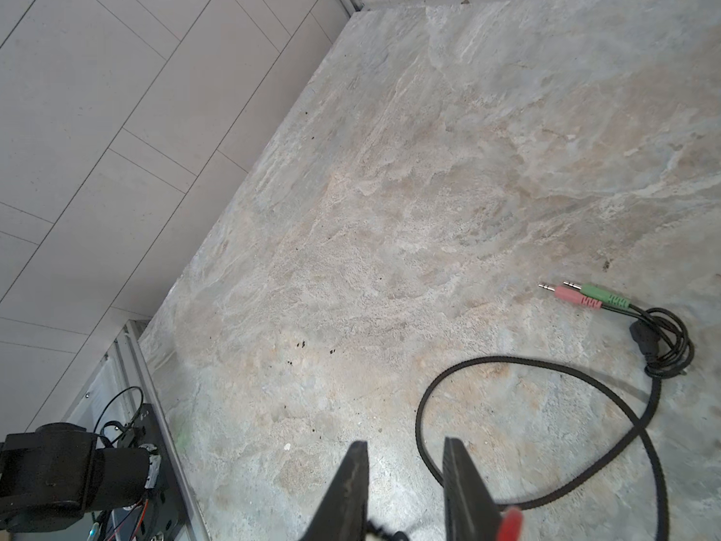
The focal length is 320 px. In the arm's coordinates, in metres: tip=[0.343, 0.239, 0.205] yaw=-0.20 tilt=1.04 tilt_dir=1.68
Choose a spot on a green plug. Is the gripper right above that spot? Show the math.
Green plug: at (604, 296)
Where the gripper would land: (521, 460)
Offset right in the image ≈ 0.082 m
Offset up in the image ≈ 0.101 m
Image right, in the arm's axes = (cos(yaw), sin(yaw)) = (cos(-0.20), sin(-0.20)) = (0.980, -0.199)
Image up, in the arm's axes = (-sin(yaw), cos(yaw)) = (0.199, 0.980)
Move = offset right × image right + offset up × image up = 0.082 × (0.980, -0.199) + 0.101 × (0.199, 0.980) = (0.100, 0.083) m
Goal = tip + move = (0.343, 0.239) + (0.100, 0.083) = (0.443, 0.322) m
Distance to move = √(0.100² + 0.083²) = 0.130 m
Lined up (within 0.02 m)? 0.130 ≥ 0.02, so no
